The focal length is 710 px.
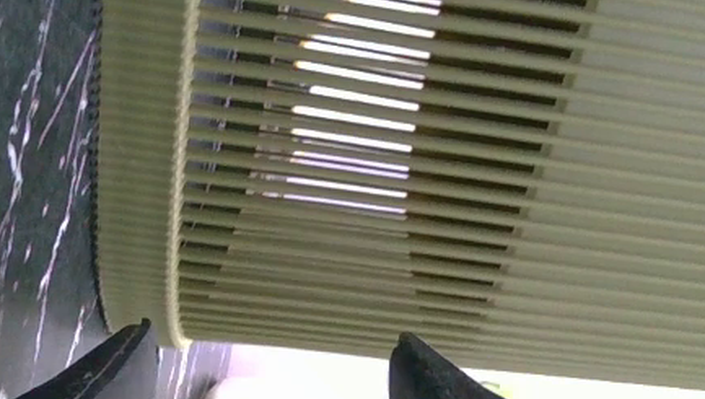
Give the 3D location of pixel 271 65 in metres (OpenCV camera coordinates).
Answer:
(-0.019, -0.030, 0.162)

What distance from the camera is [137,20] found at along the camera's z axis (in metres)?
0.150

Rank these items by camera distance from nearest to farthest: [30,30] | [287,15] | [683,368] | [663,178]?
[30,30] < [287,15] < [663,178] < [683,368]

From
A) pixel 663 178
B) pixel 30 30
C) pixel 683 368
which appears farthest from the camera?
pixel 683 368

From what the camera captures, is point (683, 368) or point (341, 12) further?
point (683, 368)

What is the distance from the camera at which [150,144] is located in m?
0.161

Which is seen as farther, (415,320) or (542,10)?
(415,320)

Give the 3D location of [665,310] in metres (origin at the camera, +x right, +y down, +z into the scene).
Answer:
(0.084, 0.030, 0.198)

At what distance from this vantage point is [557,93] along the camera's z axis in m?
0.168

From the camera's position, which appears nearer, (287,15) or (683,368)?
(287,15)

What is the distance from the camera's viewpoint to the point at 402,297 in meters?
0.191

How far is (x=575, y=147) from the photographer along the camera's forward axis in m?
0.174

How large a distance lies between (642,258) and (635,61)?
0.172 feet

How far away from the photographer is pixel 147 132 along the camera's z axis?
0.160 metres

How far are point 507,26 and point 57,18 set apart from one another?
93 mm

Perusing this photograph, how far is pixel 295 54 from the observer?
0.161 metres

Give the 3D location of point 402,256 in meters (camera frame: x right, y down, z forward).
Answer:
(0.013, 0.015, 0.185)

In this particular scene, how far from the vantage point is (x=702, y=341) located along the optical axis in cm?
20.4

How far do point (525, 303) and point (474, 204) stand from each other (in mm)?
35

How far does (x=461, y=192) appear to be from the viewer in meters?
0.177

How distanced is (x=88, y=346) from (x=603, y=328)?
14.2 centimetres
